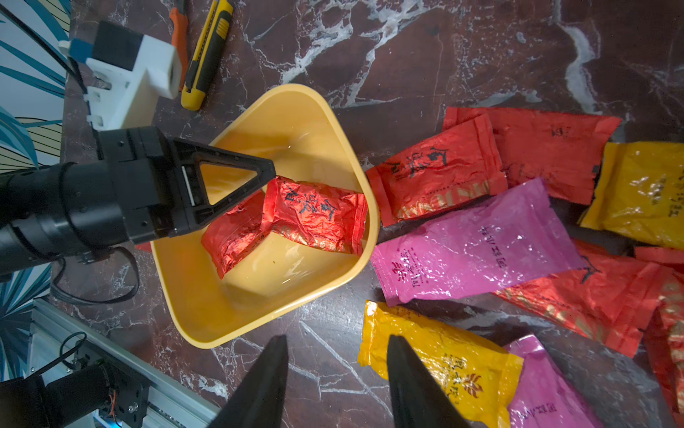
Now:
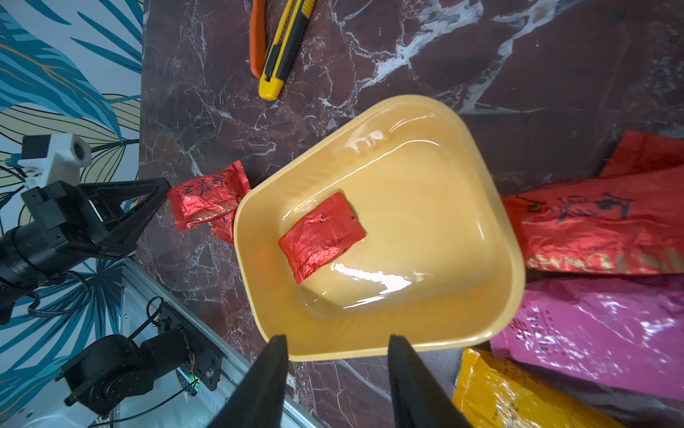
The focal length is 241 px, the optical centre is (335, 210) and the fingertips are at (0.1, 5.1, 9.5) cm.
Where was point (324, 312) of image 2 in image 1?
[249, 304]
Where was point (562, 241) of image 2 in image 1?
[415, 191]
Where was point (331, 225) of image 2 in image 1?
[248, 214]
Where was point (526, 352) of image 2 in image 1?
[406, 290]
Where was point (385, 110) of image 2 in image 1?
[270, 99]
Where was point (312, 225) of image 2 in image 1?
[230, 216]
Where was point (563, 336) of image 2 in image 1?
[424, 266]
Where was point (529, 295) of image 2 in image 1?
[401, 240]
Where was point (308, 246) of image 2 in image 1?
[226, 236]
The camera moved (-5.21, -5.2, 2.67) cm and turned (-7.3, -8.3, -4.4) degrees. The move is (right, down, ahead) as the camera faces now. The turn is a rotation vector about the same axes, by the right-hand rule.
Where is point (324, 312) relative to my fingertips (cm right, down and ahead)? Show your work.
In image 1: (249, 304)
Lens distortion: small
Corrected for the turn = (249, 304) rotated by (7.3, 8.3, 4.4) degrees = (284, 262)
Disparity in y = 262 - 312 = -50 px
Pixels from centre = 262 - 210 = 52 px
Depth = (focal length * move down - pixels from centre * move ahead) / disparity = (241 * (-5.2) - 52 * 2.67) / (-50) = (-1253.2 - 138.84) / (-50) = -1392.04 / (-50) = 27.8 cm
Right of the camera ~ -1.3 cm
Down from the camera ~ 11.0 cm
Offset = (right, down, depth) - fingertips = (-1.3, 11.0, 27.8) - (0.1, 5.1, 9.5) = (-1.4, 5.9, 18.3) cm
Between the fingers? no
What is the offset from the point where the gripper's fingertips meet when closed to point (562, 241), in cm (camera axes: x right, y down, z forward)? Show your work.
In image 1: (415, 191)
Lens distortion: small
Corrected for the turn = (415, 191) rotated by (7.3, 8.3, 4.4) degrees = (460, 166)
Disparity in x = 460 - 562 = -102 px
Pixels from centre = 460 - 335 = 125 px
Depth = (focal length * move right - pixels from centre * move ahead) / disparity = (241 * (-5.21) - 125 * 2.67) / (-102) = (-1255.61 - 333.75) / (-102) = -1589.36 / (-102) = 15.6 cm
Right of the camera ~ 14.8 cm
Down from the camera ~ 1.9 cm
Offset = (right, down, depth) - fingertips = (14.8, 1.9, 15.6) - (0.1, 5.1, 9.5) = (14.7, -3.2, 6.1) cm
Between the fingers? no
